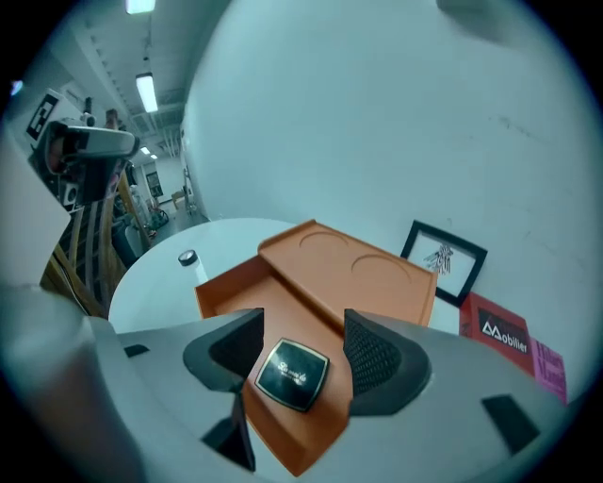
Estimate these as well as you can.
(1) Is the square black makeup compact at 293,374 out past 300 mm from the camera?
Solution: No
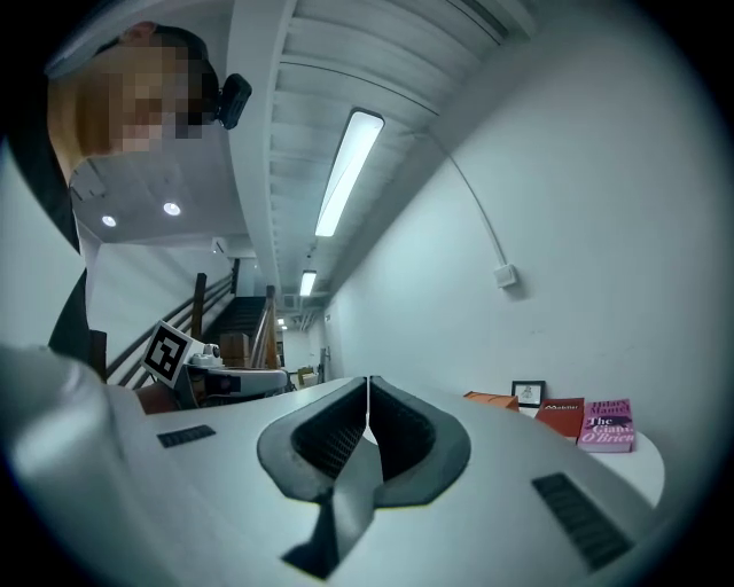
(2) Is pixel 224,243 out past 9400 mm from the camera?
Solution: No
